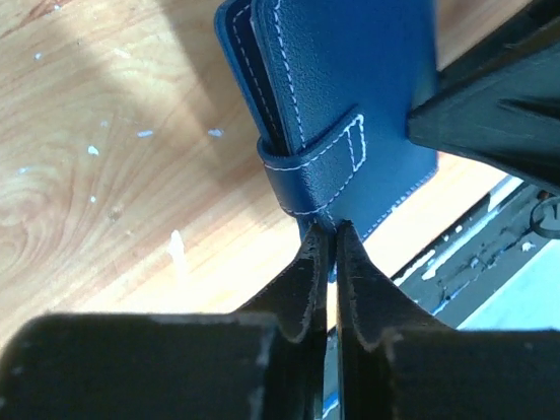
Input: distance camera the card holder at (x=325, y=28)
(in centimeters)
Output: about 10.7 centimetres
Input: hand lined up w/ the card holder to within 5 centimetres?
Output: nope
